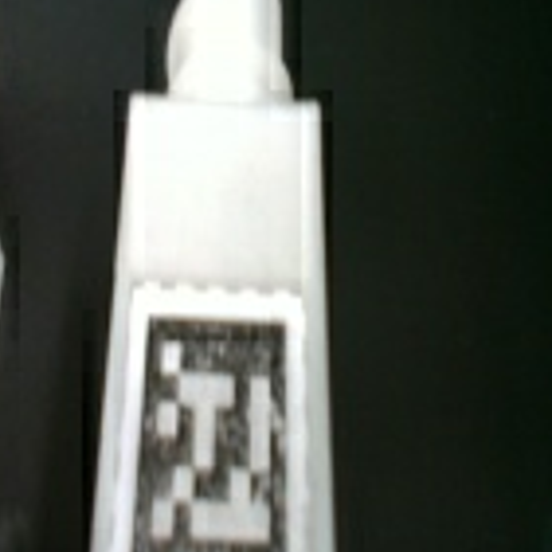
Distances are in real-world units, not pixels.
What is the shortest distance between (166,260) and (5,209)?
2.07 inches

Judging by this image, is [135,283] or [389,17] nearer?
[135,283]

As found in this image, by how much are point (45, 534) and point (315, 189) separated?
5.7 cm

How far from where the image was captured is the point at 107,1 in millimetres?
141

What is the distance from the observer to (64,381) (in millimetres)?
113

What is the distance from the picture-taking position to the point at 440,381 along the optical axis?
118mm

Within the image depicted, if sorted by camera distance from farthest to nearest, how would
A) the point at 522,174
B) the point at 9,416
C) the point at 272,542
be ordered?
the point at 522,174 → the point at 9,416 → the point at 272,542

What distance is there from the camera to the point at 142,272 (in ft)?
0.287

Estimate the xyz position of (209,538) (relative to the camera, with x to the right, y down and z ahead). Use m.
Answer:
(-0.008, 0.018, 0.077)

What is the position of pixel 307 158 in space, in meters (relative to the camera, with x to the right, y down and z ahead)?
(0.005, -0.010, 0.095)

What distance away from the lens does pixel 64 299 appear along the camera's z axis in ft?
0.388

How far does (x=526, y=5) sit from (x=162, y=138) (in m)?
0.095

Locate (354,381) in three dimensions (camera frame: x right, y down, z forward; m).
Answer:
(0.015, 0.011, 0.117)

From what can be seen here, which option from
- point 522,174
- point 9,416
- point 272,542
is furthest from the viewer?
point 522,174

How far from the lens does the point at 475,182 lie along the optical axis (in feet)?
0.432

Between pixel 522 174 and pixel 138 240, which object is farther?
pixel 522 174

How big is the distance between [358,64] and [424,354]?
0.041 metres

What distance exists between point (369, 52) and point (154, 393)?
0.079 meters

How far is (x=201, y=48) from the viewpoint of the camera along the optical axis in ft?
0.358

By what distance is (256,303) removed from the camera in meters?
0.087

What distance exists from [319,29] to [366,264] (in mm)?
36

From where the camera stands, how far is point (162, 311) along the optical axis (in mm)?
86

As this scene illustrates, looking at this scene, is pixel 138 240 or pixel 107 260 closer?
pixel 138 240
